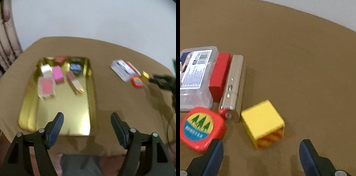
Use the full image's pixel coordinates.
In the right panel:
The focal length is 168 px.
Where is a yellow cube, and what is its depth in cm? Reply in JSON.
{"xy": [262, 121], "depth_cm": 15.1}
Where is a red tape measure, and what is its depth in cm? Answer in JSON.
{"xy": [199, 128], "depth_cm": 15.8}
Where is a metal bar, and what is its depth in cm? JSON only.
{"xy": [232, 86], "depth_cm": 18.0}
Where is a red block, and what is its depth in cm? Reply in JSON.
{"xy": [220, 76], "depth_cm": 18.4}
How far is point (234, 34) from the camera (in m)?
0.293
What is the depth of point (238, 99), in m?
0.178
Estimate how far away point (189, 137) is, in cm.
15.3
